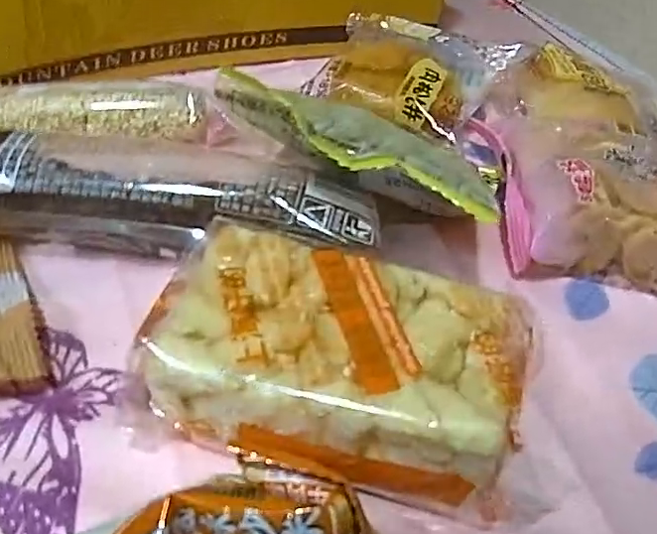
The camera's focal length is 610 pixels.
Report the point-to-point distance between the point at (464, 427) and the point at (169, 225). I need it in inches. 3.6 inches.
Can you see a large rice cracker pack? Yes.
